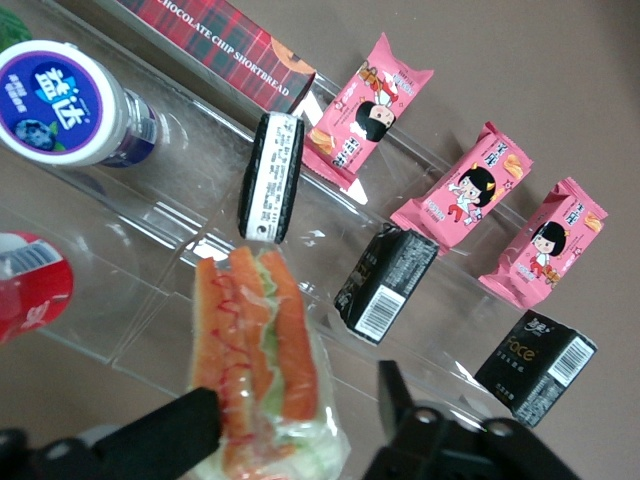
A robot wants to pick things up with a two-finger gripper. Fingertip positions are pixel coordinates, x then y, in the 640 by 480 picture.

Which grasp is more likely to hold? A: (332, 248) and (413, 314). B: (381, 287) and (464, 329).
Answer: A

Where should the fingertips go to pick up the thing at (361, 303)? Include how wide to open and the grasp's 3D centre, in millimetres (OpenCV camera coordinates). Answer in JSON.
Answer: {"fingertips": [[316, 292], [433, 265]], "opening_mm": 85, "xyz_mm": [36, 26, 266]}

